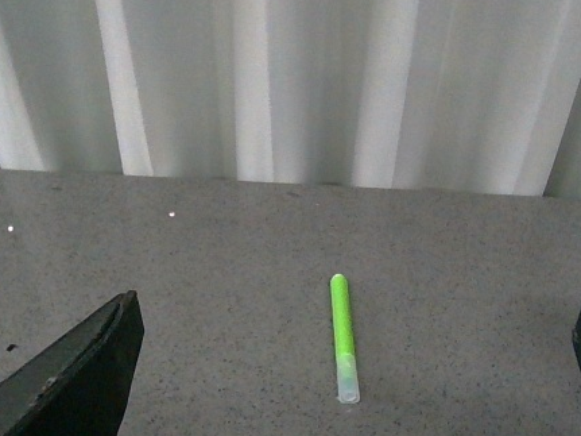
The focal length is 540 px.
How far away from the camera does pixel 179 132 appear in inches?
26.46

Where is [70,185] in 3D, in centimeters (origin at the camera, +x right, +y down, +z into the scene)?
(-26.9, -4.0, 66.4)

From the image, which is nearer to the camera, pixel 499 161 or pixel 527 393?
pixel 527 393

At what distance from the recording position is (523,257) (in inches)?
22.10

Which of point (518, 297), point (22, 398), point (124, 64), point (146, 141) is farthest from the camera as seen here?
point (146, 141)

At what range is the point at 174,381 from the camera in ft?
1.376

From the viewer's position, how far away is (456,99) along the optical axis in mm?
637

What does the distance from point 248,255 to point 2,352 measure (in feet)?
0.762

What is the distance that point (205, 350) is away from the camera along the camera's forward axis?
17.56 inches

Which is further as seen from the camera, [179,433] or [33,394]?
[179,433]

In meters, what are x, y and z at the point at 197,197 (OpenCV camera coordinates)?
(-0.111, -0.024, 0.647)

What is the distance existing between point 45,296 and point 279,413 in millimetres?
249

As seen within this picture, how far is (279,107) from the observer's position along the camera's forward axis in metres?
0.615

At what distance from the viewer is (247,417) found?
0.394m

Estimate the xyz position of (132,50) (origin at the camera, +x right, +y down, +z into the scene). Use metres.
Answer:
(-0.170, -0.180, 0.578)

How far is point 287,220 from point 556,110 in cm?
33.2

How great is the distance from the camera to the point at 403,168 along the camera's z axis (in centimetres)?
65.5

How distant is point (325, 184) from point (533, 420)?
393 millimetres

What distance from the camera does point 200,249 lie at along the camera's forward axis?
56.1 cm

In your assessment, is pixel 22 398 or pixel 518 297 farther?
pixel 518 297

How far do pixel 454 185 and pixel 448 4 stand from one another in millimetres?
241

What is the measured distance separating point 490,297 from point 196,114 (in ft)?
1.332

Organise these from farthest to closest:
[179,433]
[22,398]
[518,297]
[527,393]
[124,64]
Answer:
[124,64] → [518,297] → [527,393] → [179,433] → [22,398]
